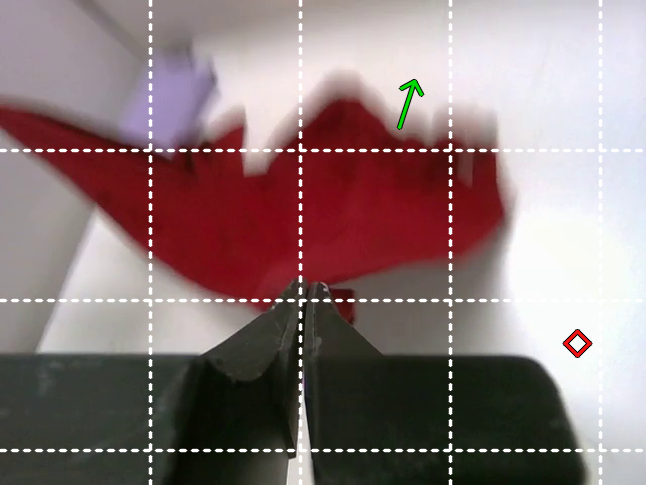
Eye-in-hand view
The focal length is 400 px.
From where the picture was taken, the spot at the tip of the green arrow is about 51.6cm away.
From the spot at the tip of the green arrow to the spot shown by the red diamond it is 36.4cm.
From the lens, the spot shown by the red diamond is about 34.0cm away.
